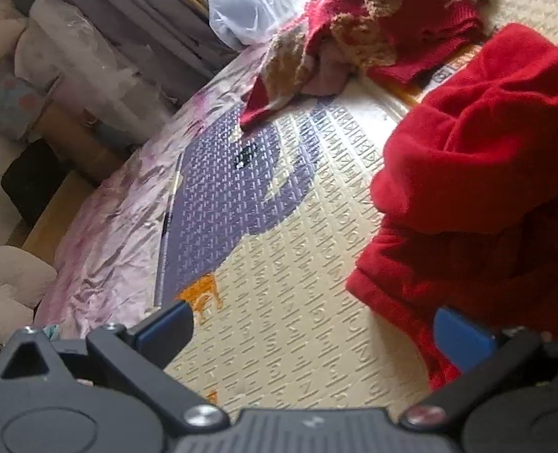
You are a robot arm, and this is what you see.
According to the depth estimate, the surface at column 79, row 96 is 1525 mm from the camera.
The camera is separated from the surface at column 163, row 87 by 1589 mm.
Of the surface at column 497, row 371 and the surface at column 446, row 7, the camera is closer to the surface at column 497, row 371.
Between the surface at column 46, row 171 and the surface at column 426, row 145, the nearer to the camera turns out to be the surface at column 426, row 145.
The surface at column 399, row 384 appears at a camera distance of 208 mm.
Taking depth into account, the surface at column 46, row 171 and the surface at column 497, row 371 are 1818 mm apart.
